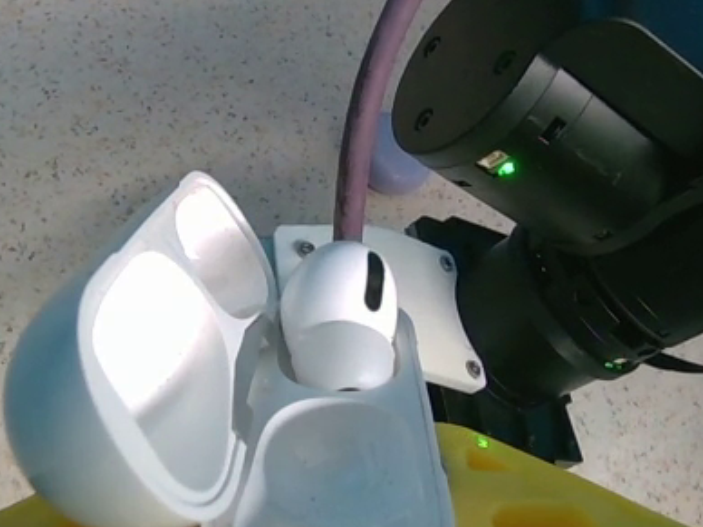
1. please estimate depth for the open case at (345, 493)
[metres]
0.067m
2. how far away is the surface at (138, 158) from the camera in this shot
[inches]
13.1in
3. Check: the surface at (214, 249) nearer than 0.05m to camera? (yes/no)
no
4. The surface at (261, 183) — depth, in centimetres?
36.2cm
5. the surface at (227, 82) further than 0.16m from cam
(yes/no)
yes
